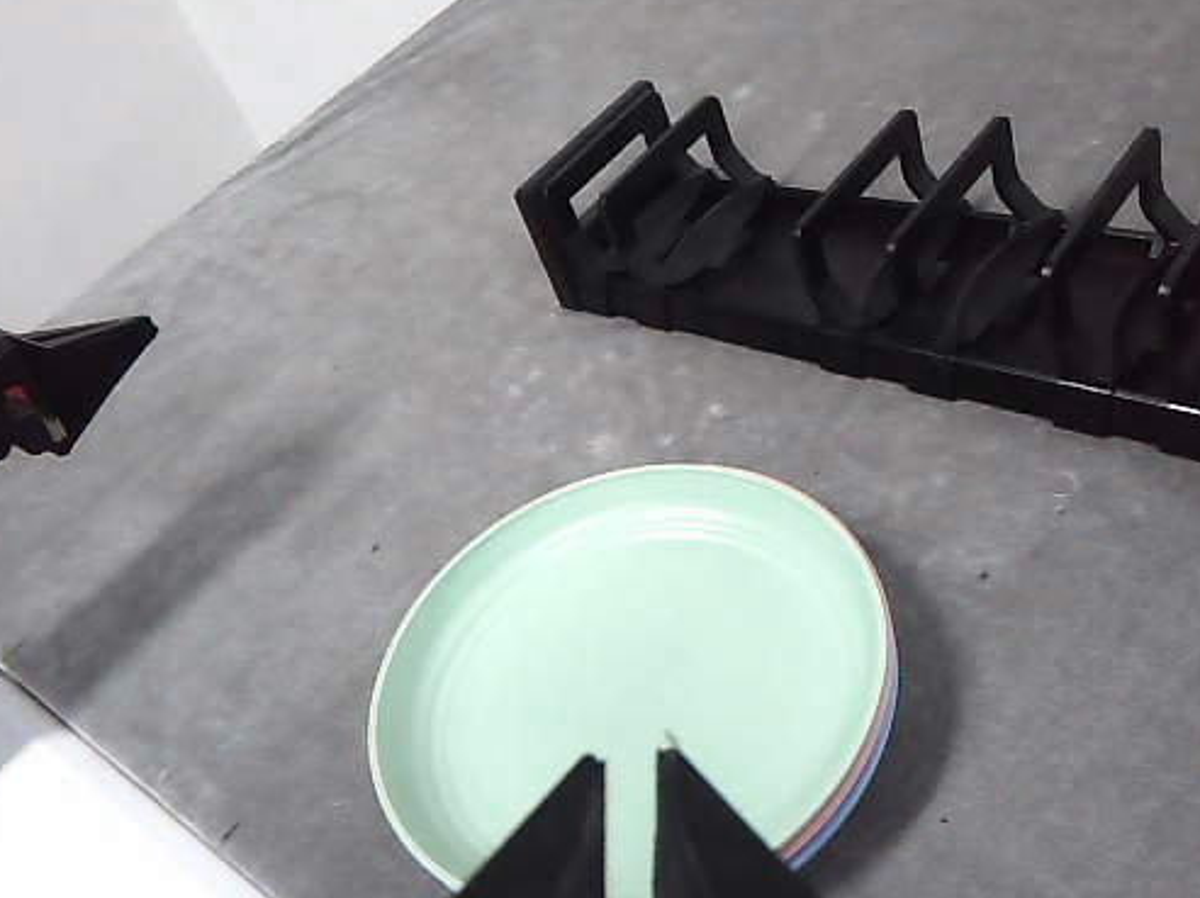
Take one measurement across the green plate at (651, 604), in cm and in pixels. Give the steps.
True size ≈ 20.2 cm
Edge pixels: (387, 816), (877, 579)
Size in the image = √((877 − 387)² + (816 − 579)²) = 544 px
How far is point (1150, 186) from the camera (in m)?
0.473
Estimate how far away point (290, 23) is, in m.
1.407
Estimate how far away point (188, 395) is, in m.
0.730
